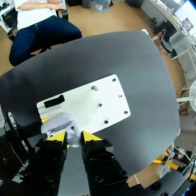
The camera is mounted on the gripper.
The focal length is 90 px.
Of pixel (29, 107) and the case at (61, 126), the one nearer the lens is the case at (61, 126).
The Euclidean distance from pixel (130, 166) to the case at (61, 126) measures 40.8 centimetres.
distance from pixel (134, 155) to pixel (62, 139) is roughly 38.1 centimetres
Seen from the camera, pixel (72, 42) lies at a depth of 32.2 centimetres.
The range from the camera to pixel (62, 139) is 8.7 centimetres.
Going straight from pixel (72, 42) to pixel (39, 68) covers 16.9 centimetres.
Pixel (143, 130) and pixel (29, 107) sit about 44.9 centimetres from each other.
